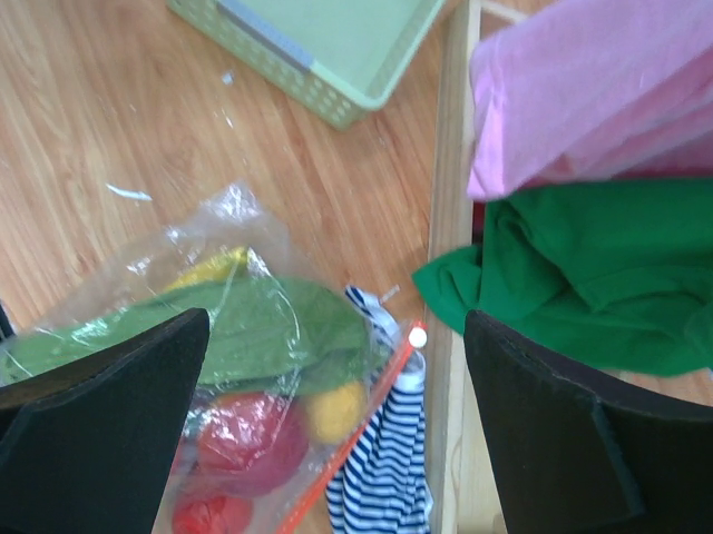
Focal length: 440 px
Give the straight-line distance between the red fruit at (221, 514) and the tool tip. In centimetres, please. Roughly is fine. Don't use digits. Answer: twenty-three centimetres
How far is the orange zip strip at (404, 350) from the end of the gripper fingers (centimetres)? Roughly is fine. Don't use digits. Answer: twenty-four centimetres
